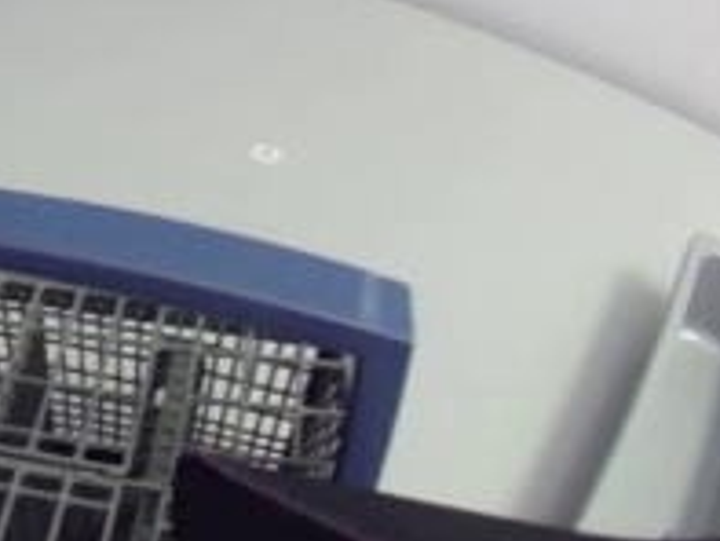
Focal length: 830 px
### Pixel (x=663, y=396) and pixel (x=349, y=60): which is further from the camera?
pixel (x=349, y=60)

### Please determine how far apart pixel (x=663, y=396) and pixel (x=268, y=232) are. (in millimetres) No need to be exact. Just the number.
253

### What is the distance between the camera and pixel (x=268, y=232), in millimetres? No need to be exact. Just the number.
482

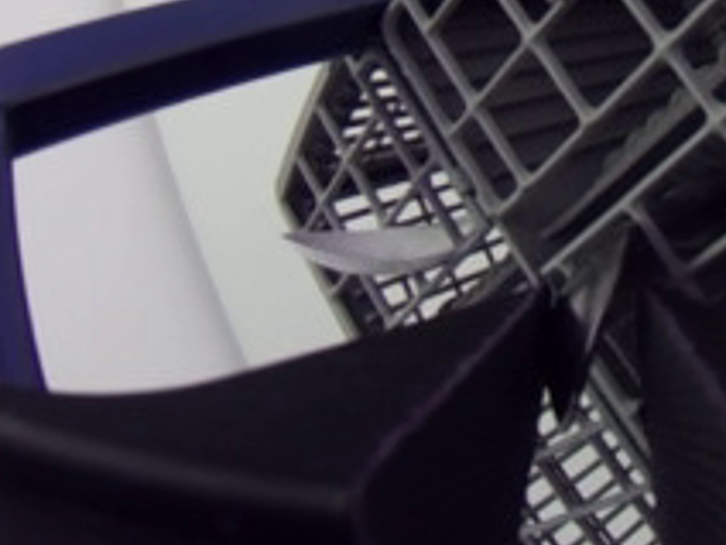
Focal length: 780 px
### Pixel (x=22, y=118) and pixel (x=107, y=361): which is further from the camera?
pixel (x=107, y=361)

### Please determine how far apart pixel (x=261, y=8) and pixel (x=107, y=361) are. (in millimetres) No need to be exact. Just the number.
512

### What is the distance between the camera and pixel (x=104, y=231), in millimetres? No need to be exact. Just the number.
618

